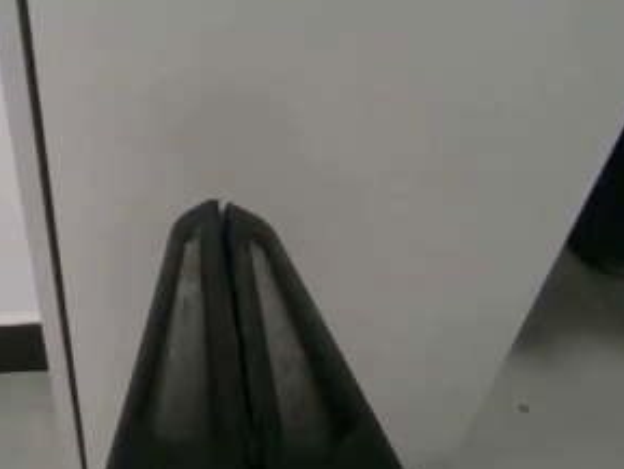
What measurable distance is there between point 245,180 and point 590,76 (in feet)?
0.465

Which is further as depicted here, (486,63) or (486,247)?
(486,247)

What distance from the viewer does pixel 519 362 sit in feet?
2.197

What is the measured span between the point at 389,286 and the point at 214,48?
160 mm

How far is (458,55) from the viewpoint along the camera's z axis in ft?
0.937

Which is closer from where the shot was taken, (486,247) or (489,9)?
(489,9)

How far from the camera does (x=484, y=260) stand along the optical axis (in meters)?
0.368

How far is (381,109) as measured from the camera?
0.958ft

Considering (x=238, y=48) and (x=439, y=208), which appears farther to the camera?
(x=439, y=208)

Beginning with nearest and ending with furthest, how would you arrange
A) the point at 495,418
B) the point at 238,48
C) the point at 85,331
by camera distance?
the point at 238,48, the point at 85,331, the point at 495,418

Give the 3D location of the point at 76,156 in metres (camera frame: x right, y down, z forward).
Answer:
(-0.090, -0.030, 0.264)

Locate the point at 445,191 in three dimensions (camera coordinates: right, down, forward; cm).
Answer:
(5.6, -1.9, 33.1)

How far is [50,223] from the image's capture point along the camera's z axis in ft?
0.920

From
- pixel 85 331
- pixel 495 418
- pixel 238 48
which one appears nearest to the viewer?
pixel 238 48

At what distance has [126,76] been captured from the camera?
9.80 inches

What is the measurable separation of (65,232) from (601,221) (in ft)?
1.064

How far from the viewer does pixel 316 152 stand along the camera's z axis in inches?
11.68

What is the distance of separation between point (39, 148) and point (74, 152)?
13 mm

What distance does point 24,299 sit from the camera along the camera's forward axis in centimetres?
68.1

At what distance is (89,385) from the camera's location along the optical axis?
353 mm

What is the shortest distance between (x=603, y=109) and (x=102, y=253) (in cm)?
21.7

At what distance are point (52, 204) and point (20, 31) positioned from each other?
7.5 centimetres

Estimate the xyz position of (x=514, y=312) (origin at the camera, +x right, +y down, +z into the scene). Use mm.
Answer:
(103, 41, 400)
